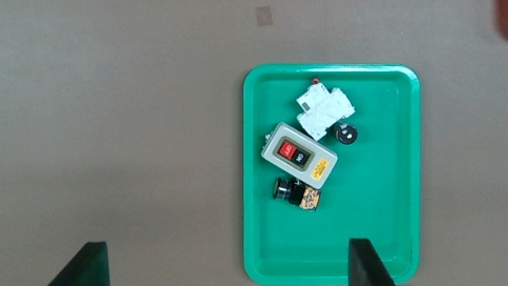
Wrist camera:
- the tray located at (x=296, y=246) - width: 26.2cm.
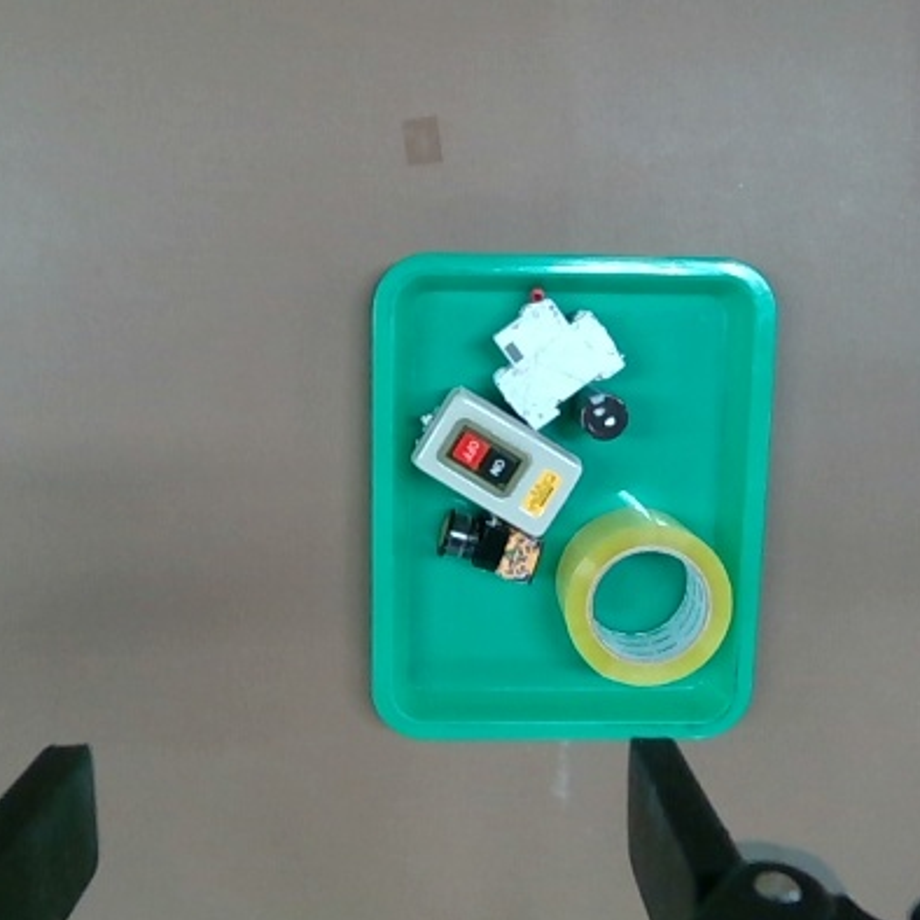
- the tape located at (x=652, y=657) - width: 10.9cm.
